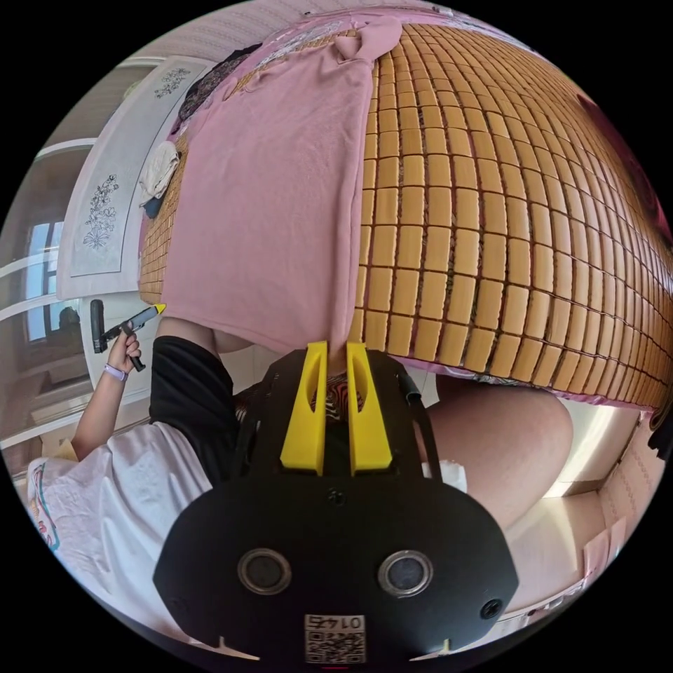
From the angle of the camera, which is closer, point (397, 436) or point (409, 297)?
point (397, 436)

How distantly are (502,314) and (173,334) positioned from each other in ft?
1.824

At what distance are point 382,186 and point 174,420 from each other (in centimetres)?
42.4

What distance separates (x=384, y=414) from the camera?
74 mm

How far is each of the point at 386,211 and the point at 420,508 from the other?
0.200m

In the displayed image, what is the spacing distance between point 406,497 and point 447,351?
138mm

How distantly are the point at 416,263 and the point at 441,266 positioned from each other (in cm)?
2.1

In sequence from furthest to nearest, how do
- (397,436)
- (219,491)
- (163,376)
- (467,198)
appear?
1. (163,376)
2. (467,198)
3. (397,436)
4. (219,491)

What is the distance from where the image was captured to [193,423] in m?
0.265

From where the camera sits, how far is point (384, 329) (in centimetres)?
17.4

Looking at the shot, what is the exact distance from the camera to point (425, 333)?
6.21 inches

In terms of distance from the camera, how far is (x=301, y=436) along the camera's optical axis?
0.066 metres

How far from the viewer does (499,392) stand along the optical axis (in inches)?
6.14

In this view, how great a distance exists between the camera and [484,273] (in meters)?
0.125

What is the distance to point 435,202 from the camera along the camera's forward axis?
129 millimetres

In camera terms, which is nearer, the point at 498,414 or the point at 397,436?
the point at 397,436

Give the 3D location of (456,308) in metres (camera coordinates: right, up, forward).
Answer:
(0.096, 0.029, 0.141)

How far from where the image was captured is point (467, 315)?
0.138 m

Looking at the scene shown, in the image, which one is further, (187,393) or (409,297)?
(187,393)

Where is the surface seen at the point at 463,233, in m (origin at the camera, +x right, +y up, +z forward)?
(0.101, 0.089, 0.126)

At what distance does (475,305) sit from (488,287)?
0.018 meters

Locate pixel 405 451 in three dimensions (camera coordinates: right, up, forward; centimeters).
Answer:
(2.3, -3.7, 6.0)

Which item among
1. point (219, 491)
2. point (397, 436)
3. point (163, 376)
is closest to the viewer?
point (219, 491)
